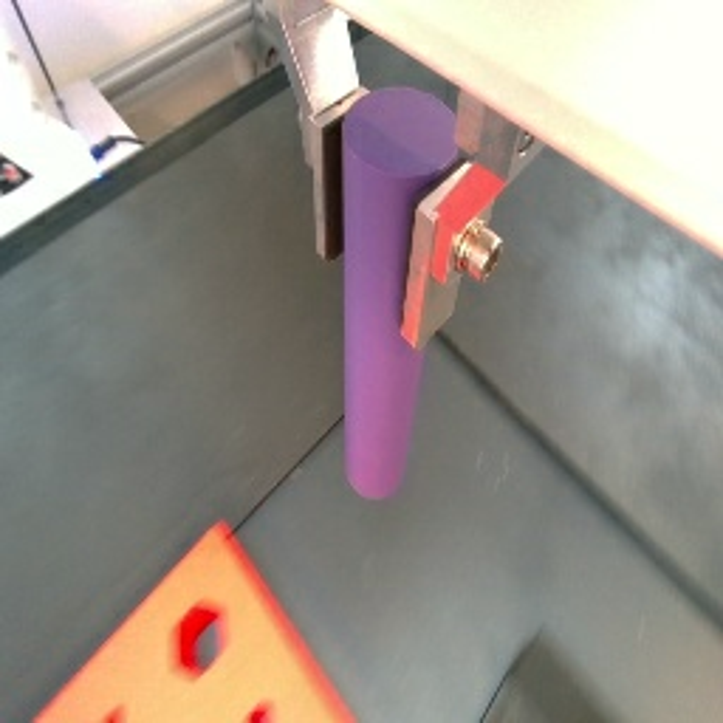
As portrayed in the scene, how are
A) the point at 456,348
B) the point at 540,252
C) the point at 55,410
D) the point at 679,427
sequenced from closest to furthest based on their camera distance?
the point at 55,410, the point at 679,427, the point at 540,252, the point at 456,348

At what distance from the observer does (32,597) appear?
0.29 meters

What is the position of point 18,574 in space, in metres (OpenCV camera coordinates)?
(-0.221, 0.104, 0.289)

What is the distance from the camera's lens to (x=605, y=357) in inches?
14.83

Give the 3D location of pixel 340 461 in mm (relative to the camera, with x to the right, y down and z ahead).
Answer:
(-11, 66, 400)

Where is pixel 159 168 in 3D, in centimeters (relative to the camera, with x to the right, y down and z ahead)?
(-14.0, -10.7, 31.8)

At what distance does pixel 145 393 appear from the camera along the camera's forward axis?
321 mm

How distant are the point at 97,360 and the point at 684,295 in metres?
0.45

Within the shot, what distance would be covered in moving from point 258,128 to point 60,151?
22.3cm

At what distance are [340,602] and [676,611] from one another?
0.27 m

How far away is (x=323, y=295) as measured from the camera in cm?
38.9

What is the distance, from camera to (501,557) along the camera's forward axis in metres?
0.36

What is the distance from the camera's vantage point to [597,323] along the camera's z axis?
380 mm

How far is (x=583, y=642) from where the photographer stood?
0.34 meters

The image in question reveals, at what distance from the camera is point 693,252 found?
1.147 ft

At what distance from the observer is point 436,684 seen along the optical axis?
0.33 m

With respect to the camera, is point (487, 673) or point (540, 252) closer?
point (487, 673)

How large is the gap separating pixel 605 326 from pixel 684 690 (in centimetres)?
21.5

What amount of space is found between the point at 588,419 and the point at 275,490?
0.28 m

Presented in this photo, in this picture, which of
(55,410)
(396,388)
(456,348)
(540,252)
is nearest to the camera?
(396,388)

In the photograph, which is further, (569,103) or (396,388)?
(396,388)

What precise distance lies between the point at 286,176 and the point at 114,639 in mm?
283

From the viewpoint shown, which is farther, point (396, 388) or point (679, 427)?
point (679, 427)
